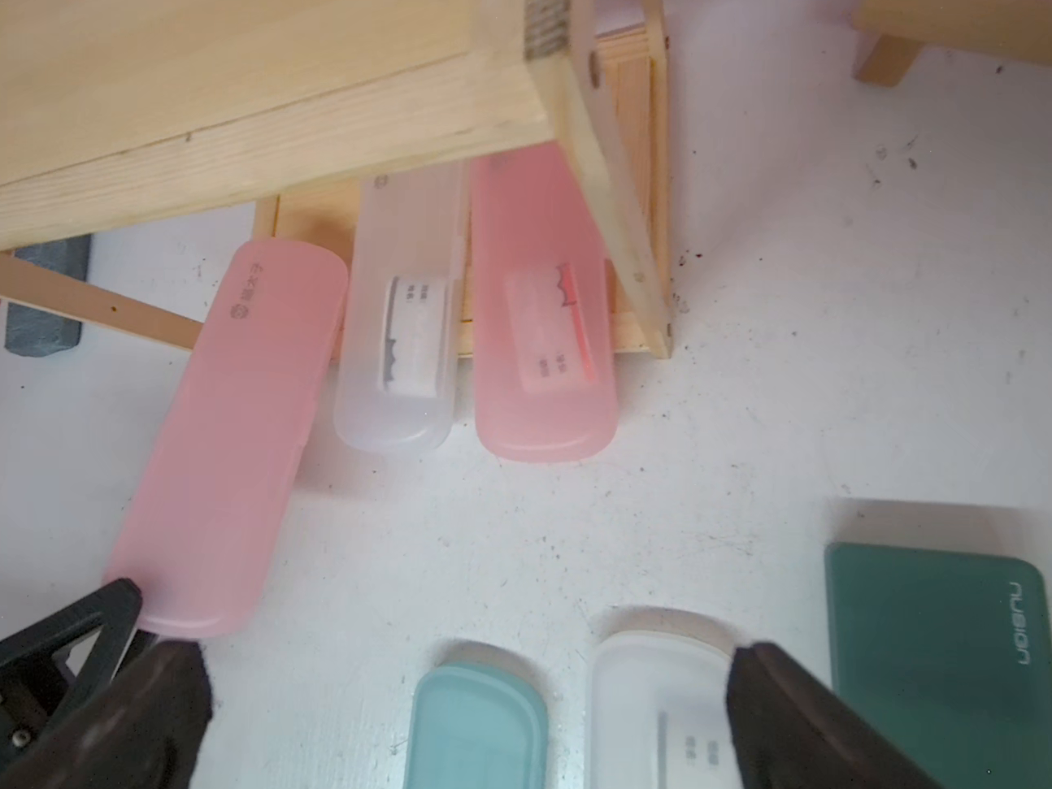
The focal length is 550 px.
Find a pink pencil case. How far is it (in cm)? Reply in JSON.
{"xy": [201, 529], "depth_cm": 27.2}
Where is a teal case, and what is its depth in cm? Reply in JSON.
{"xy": [477, 725], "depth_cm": 29.0}
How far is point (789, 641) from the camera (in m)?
0.253
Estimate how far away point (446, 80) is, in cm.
12.7
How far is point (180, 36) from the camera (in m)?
0.175
